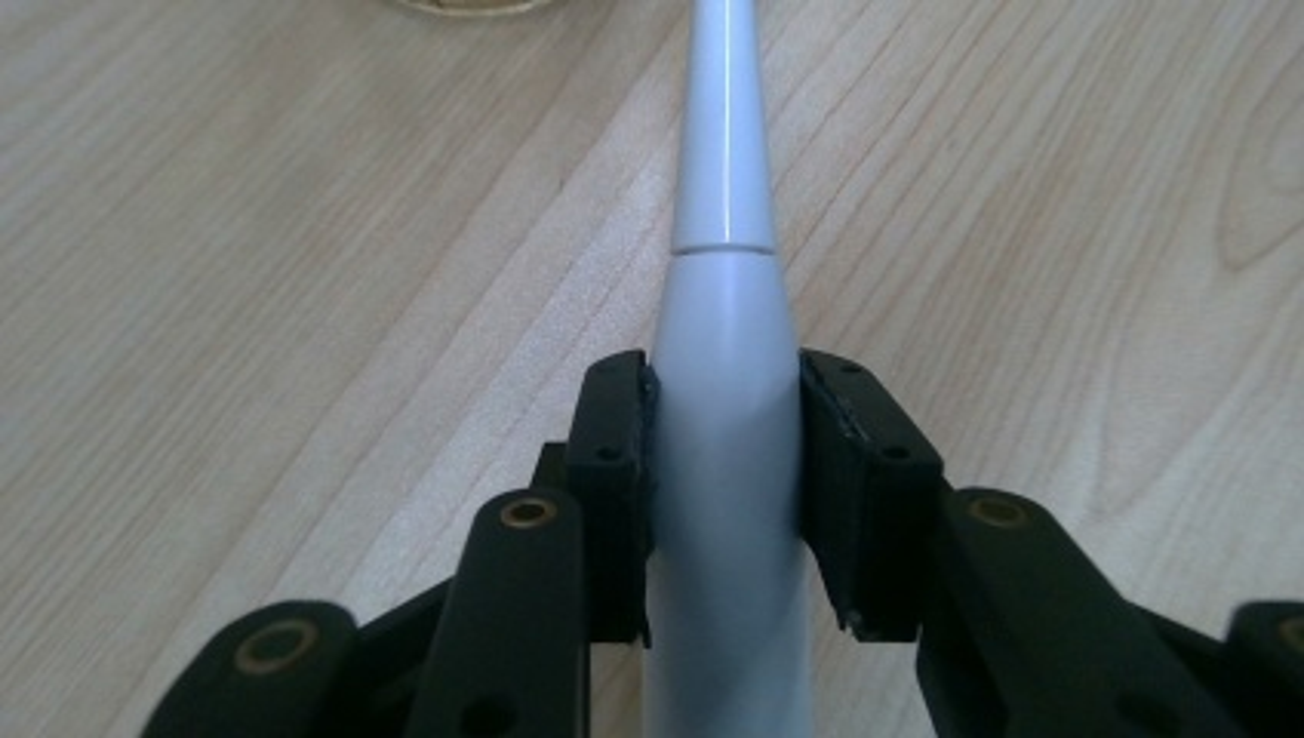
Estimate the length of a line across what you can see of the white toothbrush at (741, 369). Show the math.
Physical size ≈ 2.0 cm
Endpoints: (656, 369), (798, 369)
Apparent size = 798 - 656 = 142 px
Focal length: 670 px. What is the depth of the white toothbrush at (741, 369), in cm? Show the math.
Distance = focal length * physical size / apparent size = 670 * 2.0 / 142 = 9.4 cm
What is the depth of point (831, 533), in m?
0.084
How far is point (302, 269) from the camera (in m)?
0.126
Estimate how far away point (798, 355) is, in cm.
9.8
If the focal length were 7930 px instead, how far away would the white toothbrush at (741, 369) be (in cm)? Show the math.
Distance = focal length * physical size / apparent size = 7930 * 2.0 / 142 = 111.7 cm
